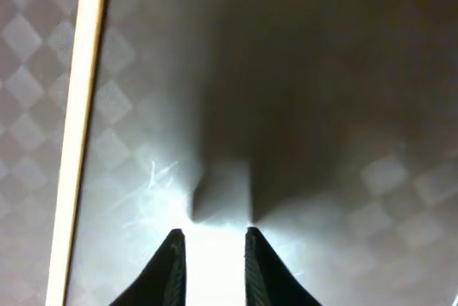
From the wrist camera view, how far is the thin wooden chopstick from the fingertips? Tell me briefly. Answer: Right now, the thin wooden chopstick is 7.7 centimetres from the gripper tips.
